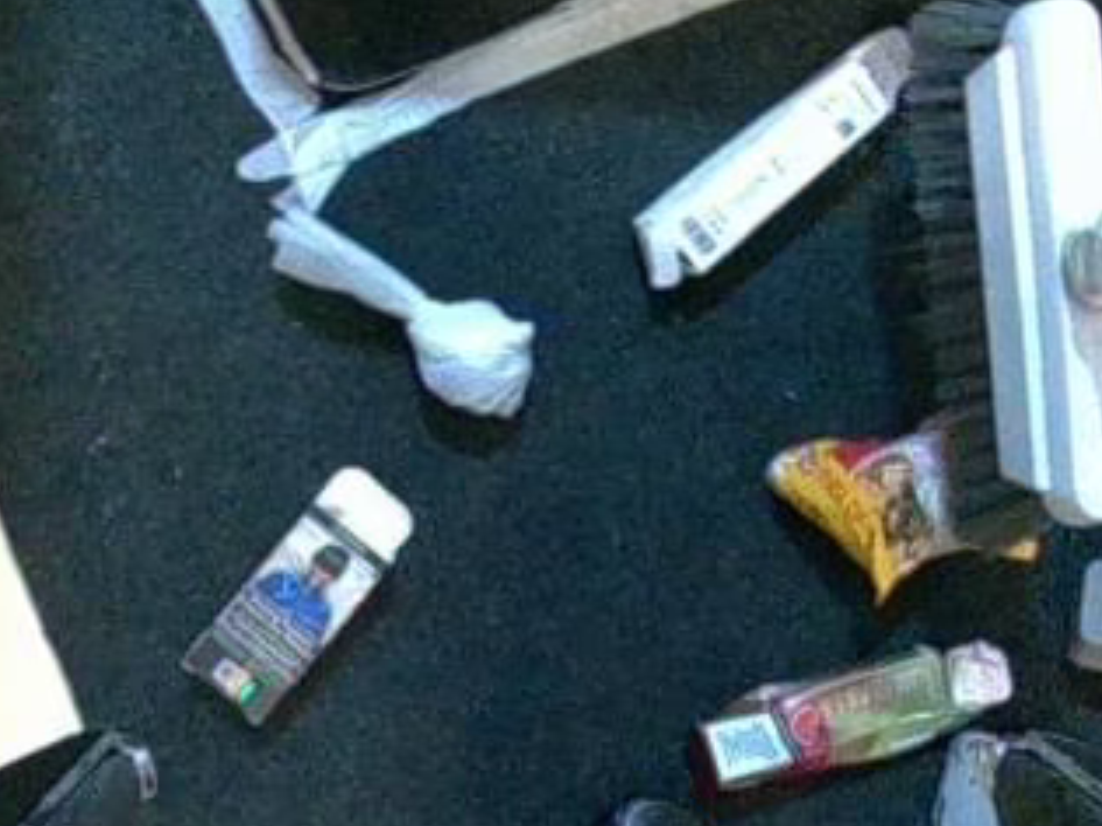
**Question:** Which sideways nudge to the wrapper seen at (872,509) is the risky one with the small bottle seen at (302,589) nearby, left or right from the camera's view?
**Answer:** Left

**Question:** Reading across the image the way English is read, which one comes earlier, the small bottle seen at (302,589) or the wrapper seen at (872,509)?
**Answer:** The small bottle

